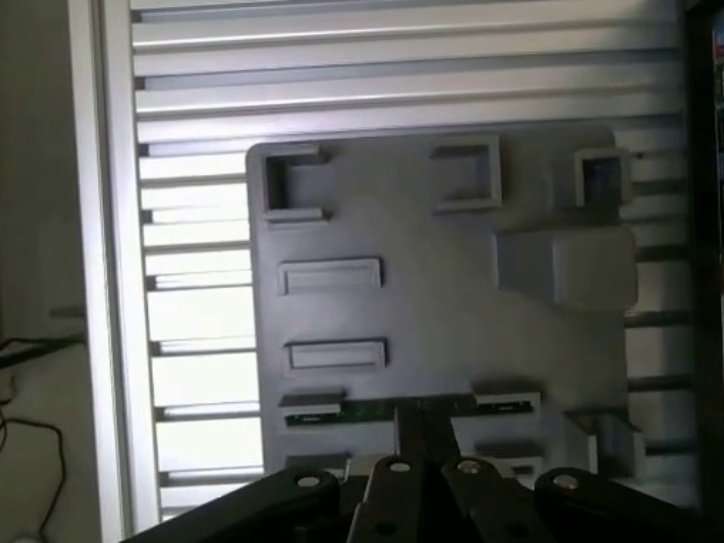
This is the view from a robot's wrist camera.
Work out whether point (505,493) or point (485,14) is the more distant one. Point (485,14)
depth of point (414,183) 12.8 inches
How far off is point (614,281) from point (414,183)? 6.2 inches
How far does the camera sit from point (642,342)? 13.1 inches
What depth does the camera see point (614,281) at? 7.4 inches
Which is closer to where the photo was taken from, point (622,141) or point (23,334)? Point (622,141)
